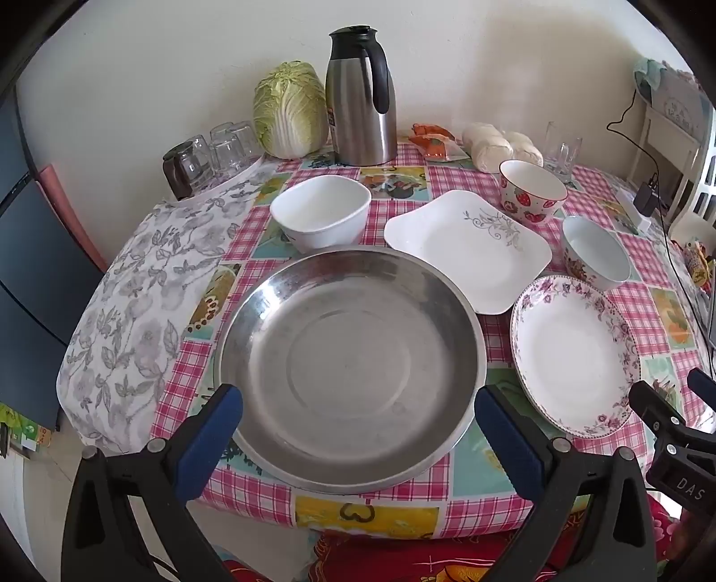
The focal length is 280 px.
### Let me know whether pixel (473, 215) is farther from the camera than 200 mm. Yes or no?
Yes.

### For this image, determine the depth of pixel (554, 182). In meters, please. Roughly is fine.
0.32 m.

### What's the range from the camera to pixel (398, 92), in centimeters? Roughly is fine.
49 cm.

